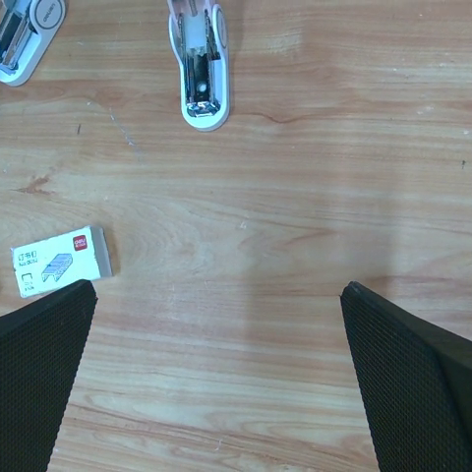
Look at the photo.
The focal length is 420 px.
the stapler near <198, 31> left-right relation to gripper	left
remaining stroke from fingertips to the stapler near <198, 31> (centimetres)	15.3
